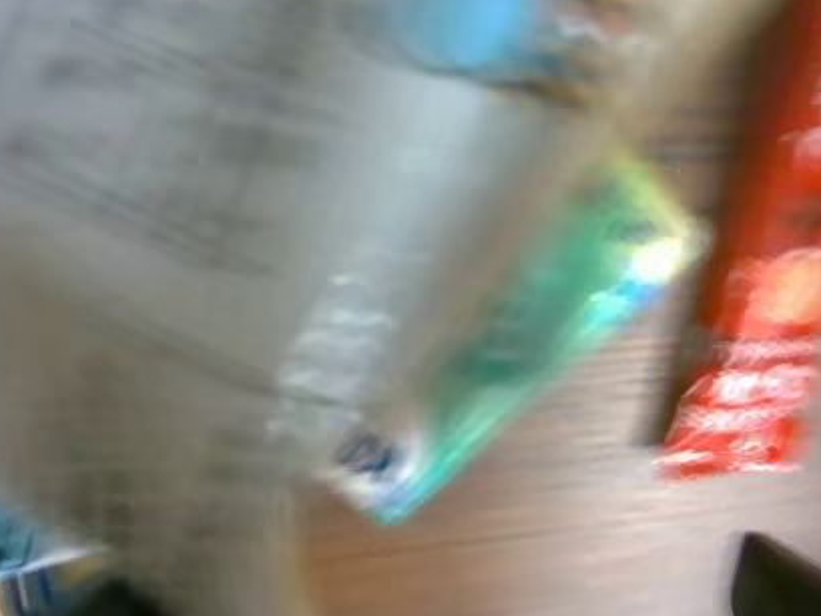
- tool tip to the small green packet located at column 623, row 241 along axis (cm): 5
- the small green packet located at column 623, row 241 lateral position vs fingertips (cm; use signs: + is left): -3
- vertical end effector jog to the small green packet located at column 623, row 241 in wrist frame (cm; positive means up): 3
